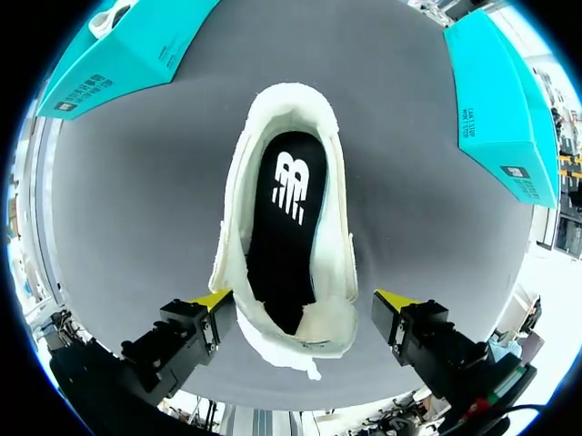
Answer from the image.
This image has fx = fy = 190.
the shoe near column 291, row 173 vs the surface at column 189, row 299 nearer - The shoe near column 291, row 173.
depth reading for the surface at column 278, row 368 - 26 cm.
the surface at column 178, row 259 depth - 20 cm.
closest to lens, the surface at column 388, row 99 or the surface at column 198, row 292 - The surface at column 388, row 99.
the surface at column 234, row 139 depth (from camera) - 18 cm.
